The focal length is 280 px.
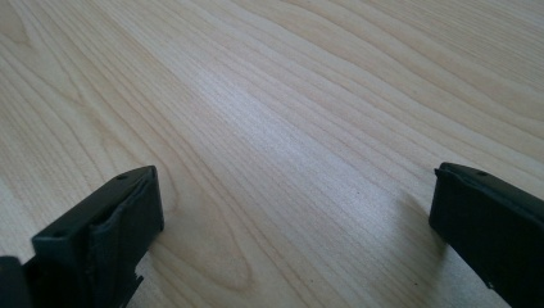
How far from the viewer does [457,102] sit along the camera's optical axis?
0.391 feet

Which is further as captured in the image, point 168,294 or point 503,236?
point 168,294

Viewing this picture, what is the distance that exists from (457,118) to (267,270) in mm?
98

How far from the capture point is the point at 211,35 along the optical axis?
13.7cm

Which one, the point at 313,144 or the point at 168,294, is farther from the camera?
the point at 313,144

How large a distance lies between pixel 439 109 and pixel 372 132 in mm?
32

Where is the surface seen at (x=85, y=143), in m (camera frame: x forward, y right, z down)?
(0.111, -0.074, -0.004)

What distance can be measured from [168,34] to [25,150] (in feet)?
0.261

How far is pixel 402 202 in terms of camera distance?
3.95 inches

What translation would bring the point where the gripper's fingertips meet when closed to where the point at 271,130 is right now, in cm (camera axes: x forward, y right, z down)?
(0.0, -0.9, -1.6)

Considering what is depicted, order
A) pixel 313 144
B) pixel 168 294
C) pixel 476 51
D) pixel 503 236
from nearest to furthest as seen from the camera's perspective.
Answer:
1. pixel 503 236
2. pixel 168 294
3. pixel 313 144
4. pixel 476 51

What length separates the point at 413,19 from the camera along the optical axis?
142 millimetres

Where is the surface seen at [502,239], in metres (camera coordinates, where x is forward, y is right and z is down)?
(0.062, 0.052, 0.019)

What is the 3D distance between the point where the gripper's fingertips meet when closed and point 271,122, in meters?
0.021

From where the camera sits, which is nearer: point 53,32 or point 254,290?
point 254,290

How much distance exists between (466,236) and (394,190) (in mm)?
32

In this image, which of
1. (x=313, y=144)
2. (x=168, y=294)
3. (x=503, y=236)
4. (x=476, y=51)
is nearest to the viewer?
(x=503, y=236)

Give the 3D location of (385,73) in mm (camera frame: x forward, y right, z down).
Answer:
(126, 52, -36)

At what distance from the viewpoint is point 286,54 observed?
131 mm

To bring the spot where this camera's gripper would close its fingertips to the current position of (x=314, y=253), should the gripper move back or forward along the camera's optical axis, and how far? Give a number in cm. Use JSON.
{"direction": "back", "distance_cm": 2.0}

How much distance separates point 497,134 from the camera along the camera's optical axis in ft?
0.369

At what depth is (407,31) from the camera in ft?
0.453

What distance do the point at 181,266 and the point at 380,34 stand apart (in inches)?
5.32

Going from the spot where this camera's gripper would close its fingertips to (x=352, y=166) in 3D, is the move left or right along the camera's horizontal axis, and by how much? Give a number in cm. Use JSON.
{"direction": "right", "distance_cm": 2.2}

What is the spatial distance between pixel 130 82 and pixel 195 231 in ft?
0.245

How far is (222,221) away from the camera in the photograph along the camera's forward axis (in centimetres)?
9.7

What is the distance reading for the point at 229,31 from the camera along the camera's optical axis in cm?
13.8
